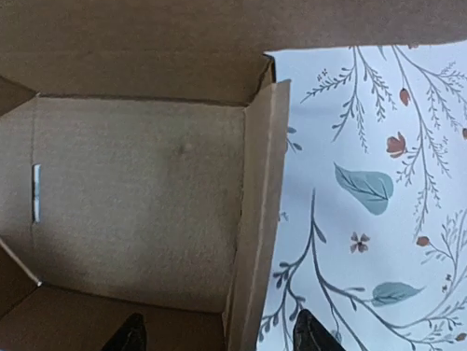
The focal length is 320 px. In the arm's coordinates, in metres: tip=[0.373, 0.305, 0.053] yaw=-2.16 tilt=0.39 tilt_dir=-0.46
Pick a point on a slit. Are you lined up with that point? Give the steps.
Slit: pixel (35, 193)
Spot straight below the gripper: (224, 272)
Error right in the image ≈ -0.096 m
Error up in the image ≈ 0.037 m
Image right, in the arm's axes = (cos(yaw), sin(yaw)) = (cos(-2.16), sin(-2.16)) = (-0.556, -0.831)
Image up, in the arm's axes = (-sin(yaw), cos(yaw)) = (0.831, -0.556)
Move = error right × image right + error up × image up = -0.096 × (-0.556, -0.831) + 0.037 × (0.831, -0.556) = (0.084, 0.059) m
Target = tip + move = (0.373, 0.305) + (0.084, 0.059) = (0.457, 0.364) m
Distance to move = √(0.084² + 0.059²) = 0.103 m
Lined up (within 0.02 m)? 0.103 ≥ 0.02, so no
